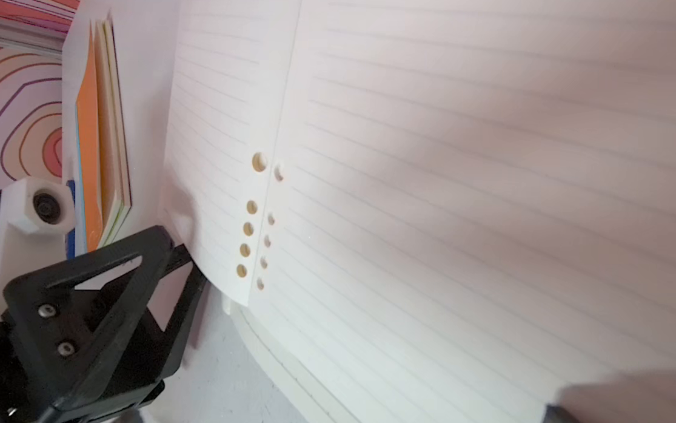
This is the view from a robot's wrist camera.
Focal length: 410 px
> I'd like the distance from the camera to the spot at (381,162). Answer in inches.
Roughly 5.2in.
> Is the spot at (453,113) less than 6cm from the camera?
No.
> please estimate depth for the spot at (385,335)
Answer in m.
Roughly 0.138m.
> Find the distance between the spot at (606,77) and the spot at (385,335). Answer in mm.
Roughly 94mm.
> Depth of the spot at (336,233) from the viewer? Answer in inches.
Roughly 5.9in.
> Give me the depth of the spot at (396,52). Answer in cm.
Roughly 12.4cm.
